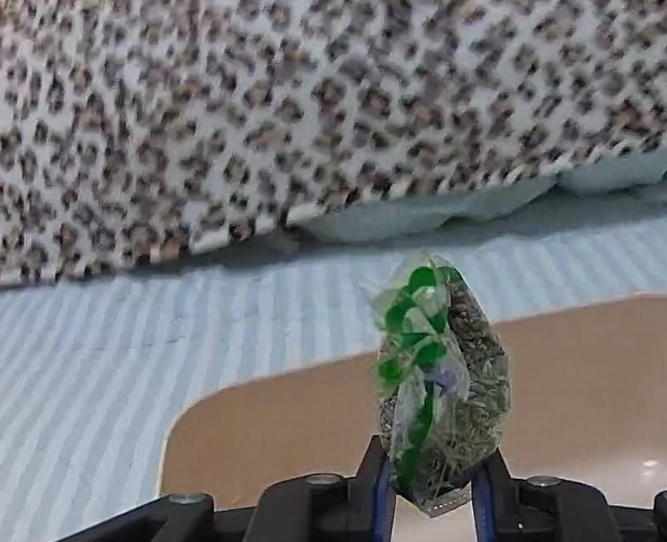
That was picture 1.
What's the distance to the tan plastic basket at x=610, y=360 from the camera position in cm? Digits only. 32
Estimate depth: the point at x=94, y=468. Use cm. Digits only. 39
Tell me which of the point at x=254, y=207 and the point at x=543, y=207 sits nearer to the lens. point at x=254, y=207
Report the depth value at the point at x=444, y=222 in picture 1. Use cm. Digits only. 68
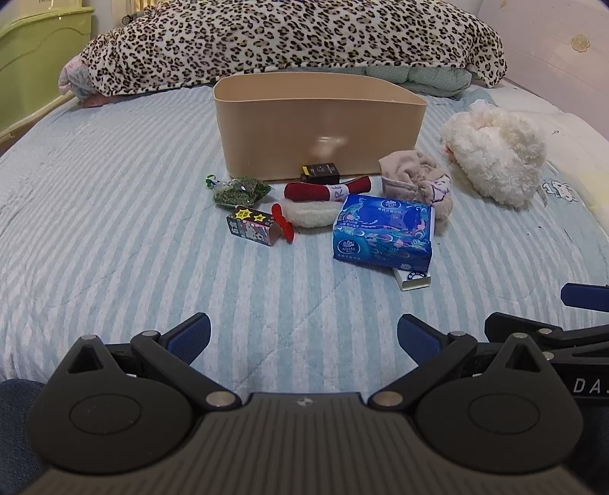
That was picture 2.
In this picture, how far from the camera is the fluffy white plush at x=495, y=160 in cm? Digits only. 32
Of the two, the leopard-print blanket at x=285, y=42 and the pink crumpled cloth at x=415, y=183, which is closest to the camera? pink crumpled cloth
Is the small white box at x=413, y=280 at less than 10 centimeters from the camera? no
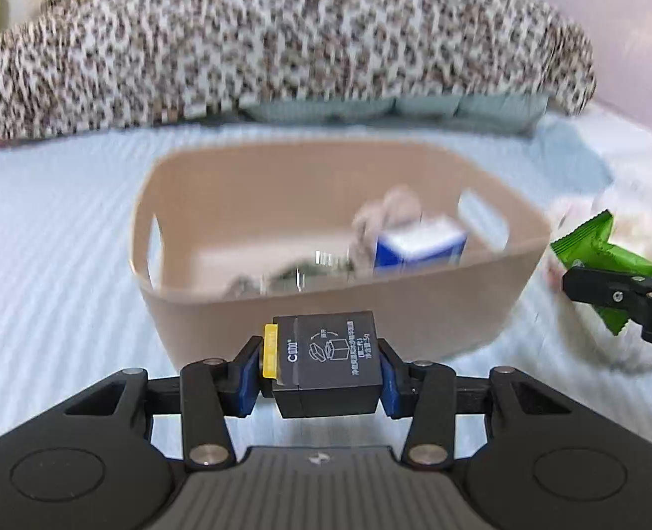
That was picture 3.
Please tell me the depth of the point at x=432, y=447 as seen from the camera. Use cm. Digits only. 6
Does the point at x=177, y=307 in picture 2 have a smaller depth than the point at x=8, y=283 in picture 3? yes
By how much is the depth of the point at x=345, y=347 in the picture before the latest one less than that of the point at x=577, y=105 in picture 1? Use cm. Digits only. 37
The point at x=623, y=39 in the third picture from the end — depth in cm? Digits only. 56
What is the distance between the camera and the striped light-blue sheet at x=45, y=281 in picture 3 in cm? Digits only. 30
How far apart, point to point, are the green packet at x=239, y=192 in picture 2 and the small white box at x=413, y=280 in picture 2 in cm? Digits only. 21
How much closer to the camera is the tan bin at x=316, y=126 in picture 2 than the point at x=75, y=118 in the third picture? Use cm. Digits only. 25
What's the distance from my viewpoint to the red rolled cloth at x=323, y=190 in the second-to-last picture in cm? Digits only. 28
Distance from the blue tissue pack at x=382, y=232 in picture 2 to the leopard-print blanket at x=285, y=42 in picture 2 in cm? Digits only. 69
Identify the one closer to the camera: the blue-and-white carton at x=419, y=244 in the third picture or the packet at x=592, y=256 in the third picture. packet
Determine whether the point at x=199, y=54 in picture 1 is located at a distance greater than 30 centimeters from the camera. yes
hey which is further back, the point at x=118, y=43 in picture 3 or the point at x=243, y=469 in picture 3 point at x=118, y=43 in picture 3
